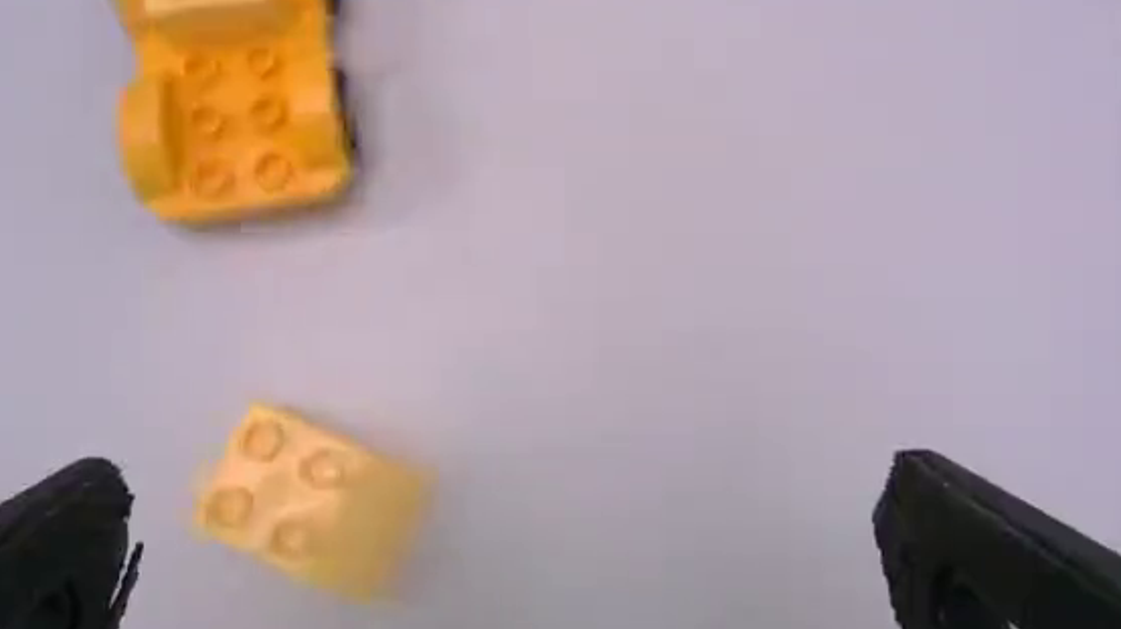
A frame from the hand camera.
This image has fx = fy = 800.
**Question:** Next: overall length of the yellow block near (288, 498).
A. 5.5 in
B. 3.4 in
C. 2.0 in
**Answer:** C

